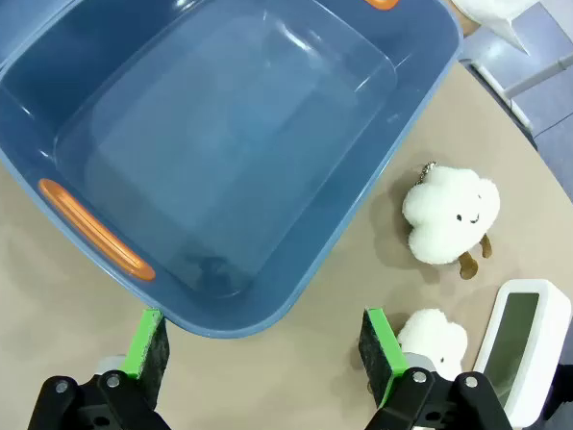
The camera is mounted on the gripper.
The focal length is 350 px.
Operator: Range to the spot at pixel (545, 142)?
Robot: Around 136.5 cm
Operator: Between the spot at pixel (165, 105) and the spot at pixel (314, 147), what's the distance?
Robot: Around 11.9 cm
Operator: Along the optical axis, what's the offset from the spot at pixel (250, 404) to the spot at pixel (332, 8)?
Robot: Around 5.3 cm
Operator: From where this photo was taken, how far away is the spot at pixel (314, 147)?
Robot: Around 26.6 cm
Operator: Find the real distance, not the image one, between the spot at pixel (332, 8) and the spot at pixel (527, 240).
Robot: Around 30.9 cm
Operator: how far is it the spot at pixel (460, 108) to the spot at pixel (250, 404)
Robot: Around 33.1 cm
